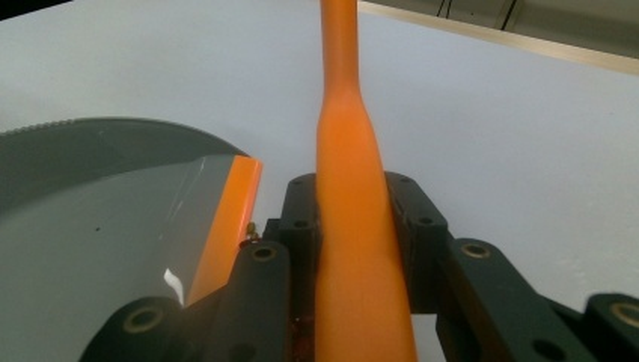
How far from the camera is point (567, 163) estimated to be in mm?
211

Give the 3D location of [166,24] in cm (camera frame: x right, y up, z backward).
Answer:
(-16.4, 16.7, -35.1)

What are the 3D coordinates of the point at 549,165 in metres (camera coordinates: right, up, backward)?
(0.149, 0.010, -0.210)

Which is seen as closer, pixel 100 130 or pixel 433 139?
pixel 100 130

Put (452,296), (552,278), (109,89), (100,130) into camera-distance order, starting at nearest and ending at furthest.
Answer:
(452,296) → (552,278) → (100,130) → (109,89)

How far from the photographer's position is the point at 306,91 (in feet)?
0.863

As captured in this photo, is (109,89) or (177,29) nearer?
(109,89)

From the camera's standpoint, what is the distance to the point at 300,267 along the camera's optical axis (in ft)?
0.257

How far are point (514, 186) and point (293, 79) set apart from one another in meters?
0.184

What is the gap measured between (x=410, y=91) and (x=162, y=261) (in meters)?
0.217

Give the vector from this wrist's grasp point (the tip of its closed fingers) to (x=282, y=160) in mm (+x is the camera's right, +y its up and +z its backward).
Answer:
(-32, 19, -93)

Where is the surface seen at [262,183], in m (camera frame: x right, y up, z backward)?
(-0.033, -0.002, -0.192)

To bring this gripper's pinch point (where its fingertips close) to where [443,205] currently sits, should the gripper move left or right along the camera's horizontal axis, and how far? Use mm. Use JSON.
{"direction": "right", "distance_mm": 61}

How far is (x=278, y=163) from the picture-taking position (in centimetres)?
20.4

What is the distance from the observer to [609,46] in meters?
1.126

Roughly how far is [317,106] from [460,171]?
112mm

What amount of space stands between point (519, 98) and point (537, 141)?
5.5 centimetres

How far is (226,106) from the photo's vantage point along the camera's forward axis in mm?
246

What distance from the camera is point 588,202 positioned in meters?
0.188

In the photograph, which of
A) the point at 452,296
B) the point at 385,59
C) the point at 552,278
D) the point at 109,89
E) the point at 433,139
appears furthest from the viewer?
the point at 385,59

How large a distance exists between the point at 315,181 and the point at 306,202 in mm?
22

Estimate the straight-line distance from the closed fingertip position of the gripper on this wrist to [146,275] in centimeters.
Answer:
10.2

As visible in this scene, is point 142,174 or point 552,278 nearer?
point 552,278

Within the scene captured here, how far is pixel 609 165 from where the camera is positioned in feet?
0.694

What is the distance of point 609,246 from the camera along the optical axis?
167mm

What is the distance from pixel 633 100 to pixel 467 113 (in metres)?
0.147

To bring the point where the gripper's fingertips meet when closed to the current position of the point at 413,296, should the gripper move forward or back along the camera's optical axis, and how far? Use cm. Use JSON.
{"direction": "back", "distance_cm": 3.3}
